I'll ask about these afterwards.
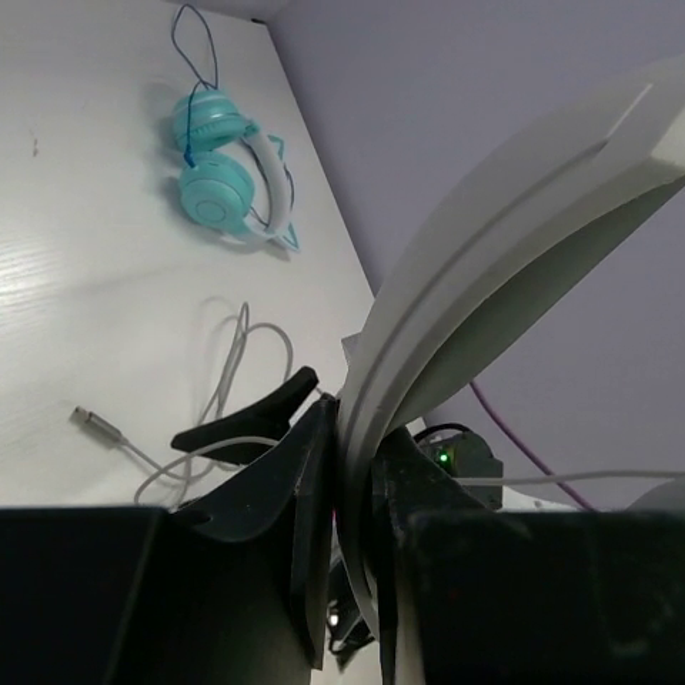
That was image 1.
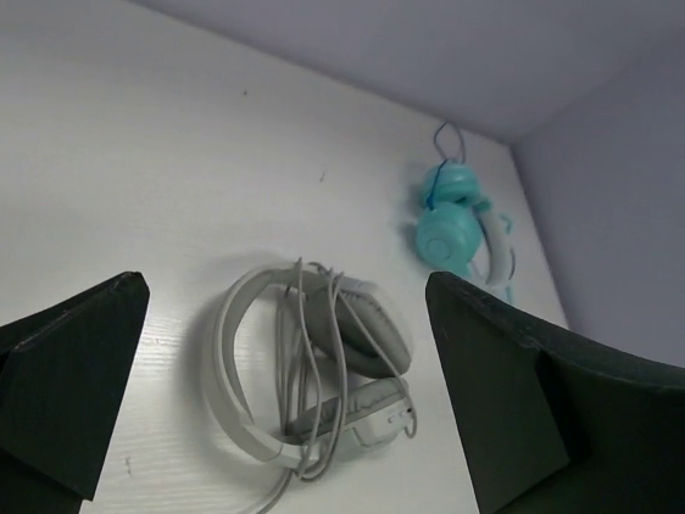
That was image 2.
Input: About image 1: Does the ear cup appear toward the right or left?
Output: Left.
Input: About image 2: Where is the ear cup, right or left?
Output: Right.
